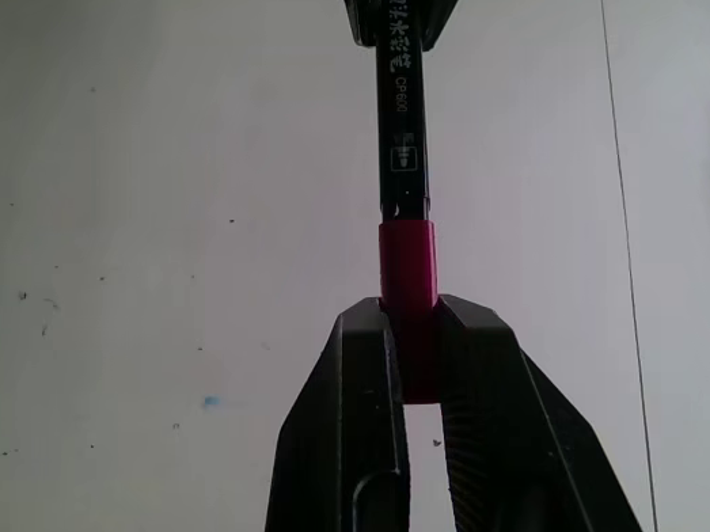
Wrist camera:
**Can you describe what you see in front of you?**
My dark jaws at the bottom are gripping the red end of a black pen marked CP600. Another dark gripper-like part meets the pen at the top of the view. Behind it is a pale surface with small dark specks, a faint blue smudge and a thin dark line down the right side.

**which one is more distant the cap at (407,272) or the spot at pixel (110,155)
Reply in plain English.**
Probably the spot at pixel (110,155).

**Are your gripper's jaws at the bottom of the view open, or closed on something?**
Closed on something

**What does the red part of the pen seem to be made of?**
Plastic

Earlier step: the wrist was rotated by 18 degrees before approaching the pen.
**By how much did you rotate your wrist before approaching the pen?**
18 degrees

